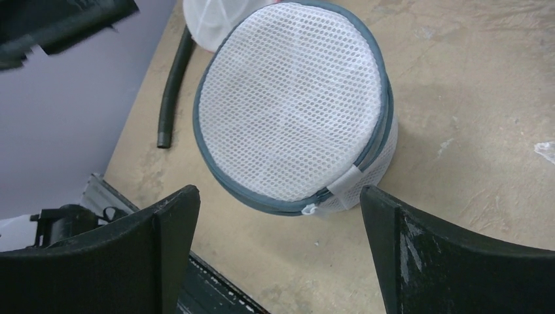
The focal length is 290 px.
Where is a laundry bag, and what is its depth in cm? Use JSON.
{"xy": [295, 121], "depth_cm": 22.3}
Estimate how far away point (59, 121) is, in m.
0.613
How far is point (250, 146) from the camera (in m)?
0.234
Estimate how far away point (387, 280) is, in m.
0.114
